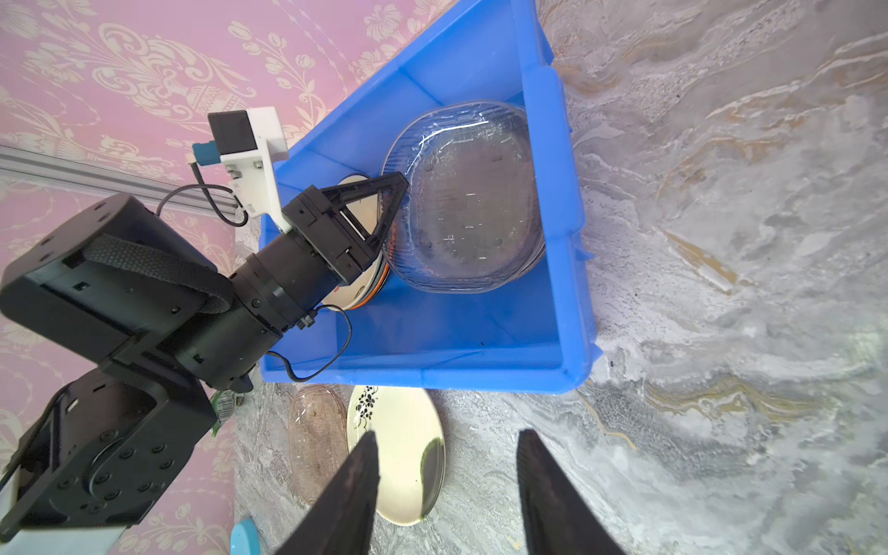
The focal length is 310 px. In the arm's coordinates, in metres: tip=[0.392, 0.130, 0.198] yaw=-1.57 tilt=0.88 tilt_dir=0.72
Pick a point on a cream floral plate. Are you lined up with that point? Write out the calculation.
Cream floral plate: at (393, 411)
Going straight down, the gripper lands at: (546, 395)
Offset right in the picture: about -0.217 m
Offset up in the picture: about -0.060 m
Picture right, in the arm's axes = (cos(yaw), sin(yaw)) = (cos(-1.57), sin(-1.57)) = (0.001, -1.000)
Picture up, in the arm's axes = (-sin(yaw), cos(yaw)) = (1.000, 0.001)
Move = offset right * picture right + offset up * picture up = -0.217 * (0.001, -1.000) + (-0.060) * (1.000, 0.001) = (-0.060, 0.217) m
Goal = tip + move = (0.392, 0.130) + (-0.060, 0.217) = (0.332, 0.347) m
Length of the move = sqrt((-0.060)^2 + 0.217^2) = 0.225 m
Lined up (within 0.02 m)? 0.225 >= 0.02, so no
